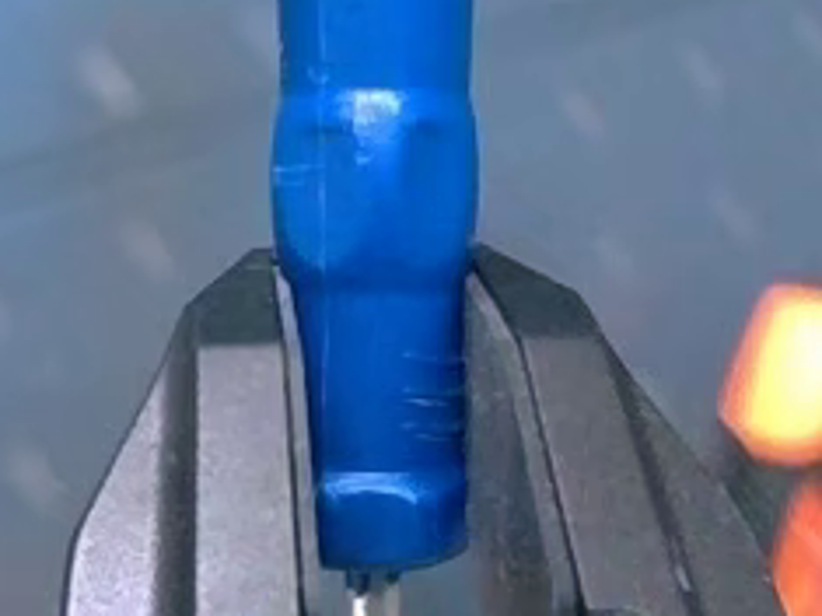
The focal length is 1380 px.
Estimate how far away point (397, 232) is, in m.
0.120
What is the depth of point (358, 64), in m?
0.120
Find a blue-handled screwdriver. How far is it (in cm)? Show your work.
Pixel: (376, 43)
Edge pixels: (274, 168), (477, 168)
Span in pixels = 477 - 274 = 203 px
Actual span ≈ 1.8 cm
Distance from the camera = focal length × actual span / span in pixels = 1380 × 1.8 / 203 = 12.2 cm
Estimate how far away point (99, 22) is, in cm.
18.6
